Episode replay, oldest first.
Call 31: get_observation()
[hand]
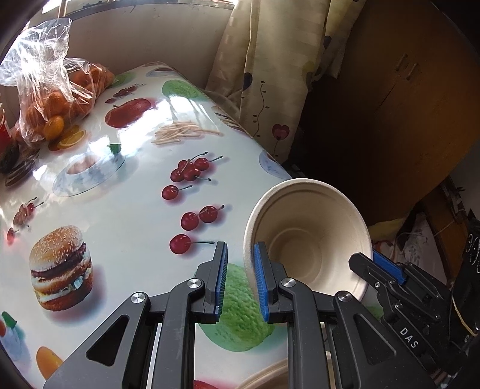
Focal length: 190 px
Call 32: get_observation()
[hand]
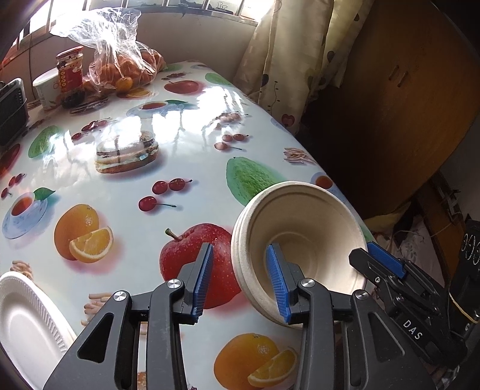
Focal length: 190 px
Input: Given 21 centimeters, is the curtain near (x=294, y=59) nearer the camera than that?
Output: no
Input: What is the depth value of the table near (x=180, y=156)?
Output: 23.4 centimeters
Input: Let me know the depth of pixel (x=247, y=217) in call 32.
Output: 13.6 centimeters
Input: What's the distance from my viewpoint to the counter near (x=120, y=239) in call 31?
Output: 14.5 centimeters
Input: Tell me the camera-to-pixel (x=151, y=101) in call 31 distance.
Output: 25.7 centimeters
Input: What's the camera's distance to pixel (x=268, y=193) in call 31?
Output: 14.8 centimeters
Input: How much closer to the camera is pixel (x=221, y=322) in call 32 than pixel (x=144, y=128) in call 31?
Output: 8.6 centimeters
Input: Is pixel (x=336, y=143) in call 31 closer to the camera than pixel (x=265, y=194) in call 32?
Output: no
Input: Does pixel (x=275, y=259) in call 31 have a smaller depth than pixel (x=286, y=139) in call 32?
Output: yes
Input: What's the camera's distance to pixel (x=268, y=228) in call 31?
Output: 16.2 centimeters
